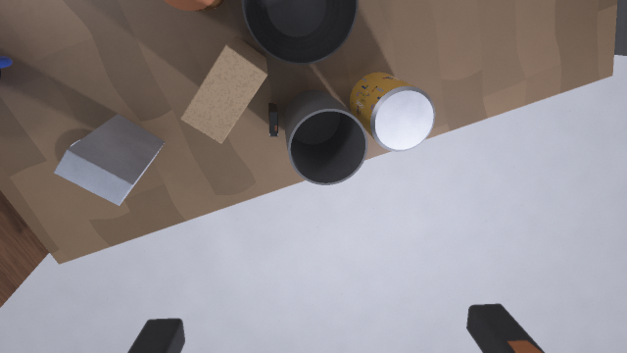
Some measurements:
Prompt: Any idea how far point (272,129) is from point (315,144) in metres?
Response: 0.08

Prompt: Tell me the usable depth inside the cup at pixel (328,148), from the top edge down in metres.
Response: 0.12

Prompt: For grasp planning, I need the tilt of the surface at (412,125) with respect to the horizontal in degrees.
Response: 0

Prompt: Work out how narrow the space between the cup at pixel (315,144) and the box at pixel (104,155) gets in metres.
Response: 0.16

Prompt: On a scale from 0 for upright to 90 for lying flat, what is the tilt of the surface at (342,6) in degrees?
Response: 27

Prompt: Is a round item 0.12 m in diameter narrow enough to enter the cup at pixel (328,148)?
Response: No

